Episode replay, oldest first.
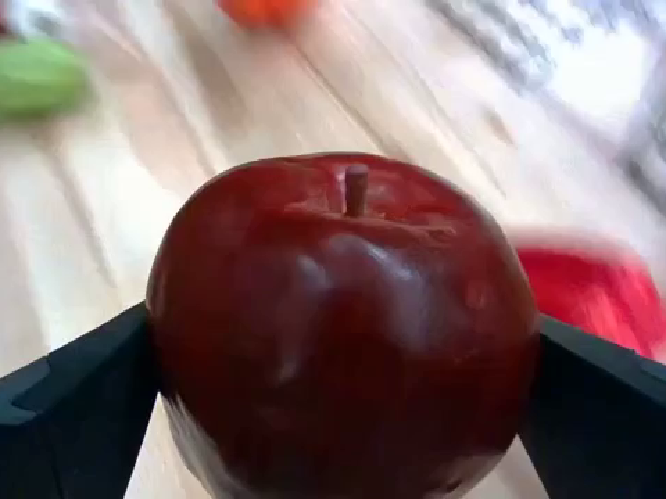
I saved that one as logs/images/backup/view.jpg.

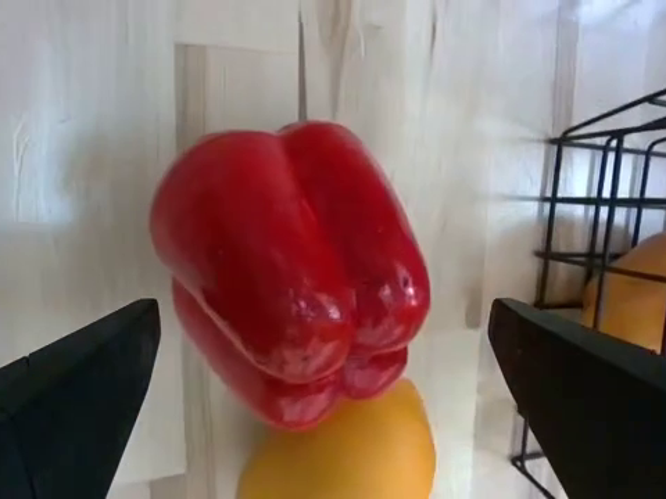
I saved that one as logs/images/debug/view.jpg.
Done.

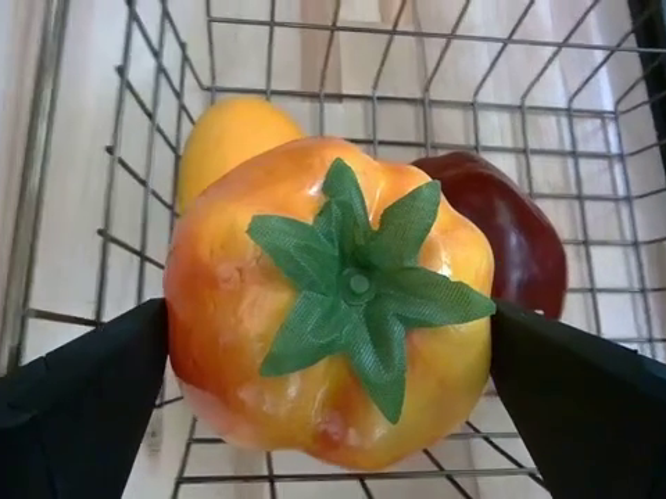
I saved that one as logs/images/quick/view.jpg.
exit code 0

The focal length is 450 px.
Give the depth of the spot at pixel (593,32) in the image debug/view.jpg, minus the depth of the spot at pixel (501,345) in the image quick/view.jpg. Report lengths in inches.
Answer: 4.4in.
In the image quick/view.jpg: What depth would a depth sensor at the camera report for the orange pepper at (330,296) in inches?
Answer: 3.3in.
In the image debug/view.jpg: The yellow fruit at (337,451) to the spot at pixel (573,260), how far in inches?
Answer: 5.8in.
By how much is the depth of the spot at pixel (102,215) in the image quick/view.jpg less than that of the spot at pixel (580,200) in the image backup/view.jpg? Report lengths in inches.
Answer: 2.7in.
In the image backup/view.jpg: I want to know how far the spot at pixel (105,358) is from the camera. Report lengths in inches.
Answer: 2.8in.
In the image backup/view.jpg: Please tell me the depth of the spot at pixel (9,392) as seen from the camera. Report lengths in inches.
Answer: 2.3in.
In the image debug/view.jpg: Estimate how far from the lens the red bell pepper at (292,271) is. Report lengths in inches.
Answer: 3.7in.
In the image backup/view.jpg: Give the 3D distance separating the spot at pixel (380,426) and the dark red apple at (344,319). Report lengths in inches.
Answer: 0.7in.
